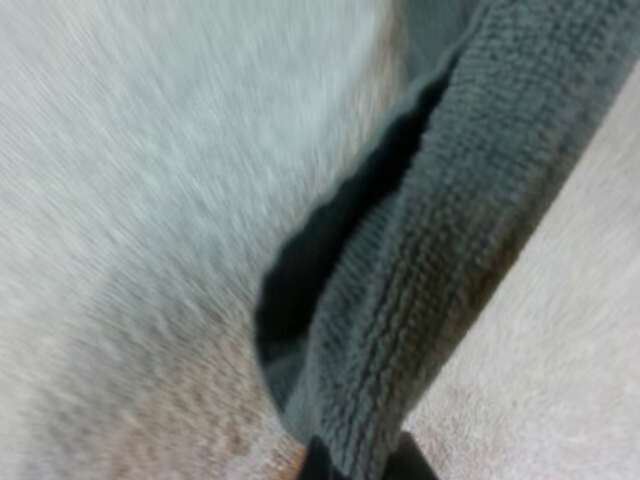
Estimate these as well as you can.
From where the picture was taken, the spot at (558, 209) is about 23.5 cm away.
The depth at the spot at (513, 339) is 23.7 cm.
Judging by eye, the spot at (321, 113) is 22.5 cm from the camera.
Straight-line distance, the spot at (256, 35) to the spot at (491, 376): 15.5 cm.
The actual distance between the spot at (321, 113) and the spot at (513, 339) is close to 11.3 cm.
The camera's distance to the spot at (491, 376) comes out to 23.7 cm.
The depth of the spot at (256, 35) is 22.0 cm.
